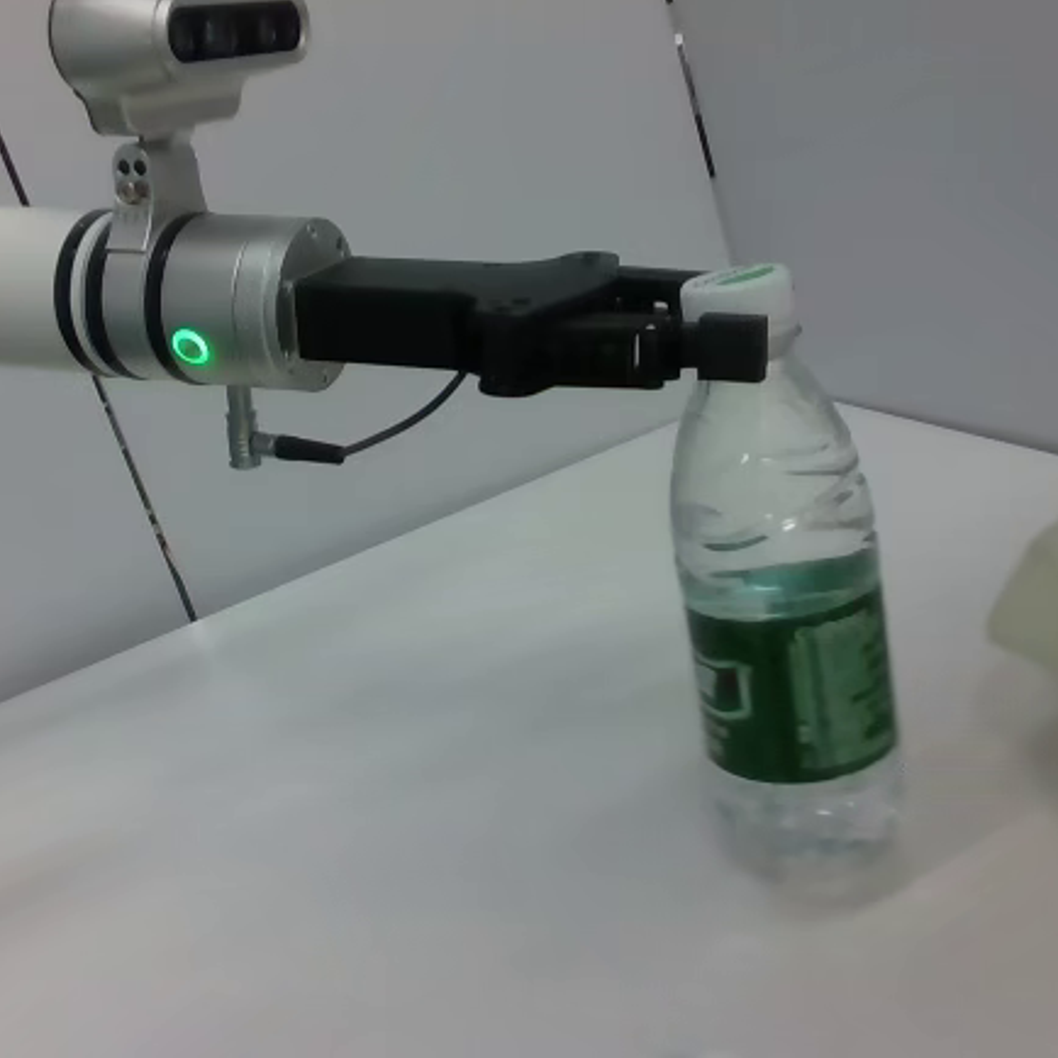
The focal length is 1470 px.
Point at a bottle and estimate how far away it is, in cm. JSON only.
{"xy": [769, 496], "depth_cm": 42.6}
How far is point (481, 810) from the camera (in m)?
0.585
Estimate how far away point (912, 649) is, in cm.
60.6
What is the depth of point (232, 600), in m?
0.924
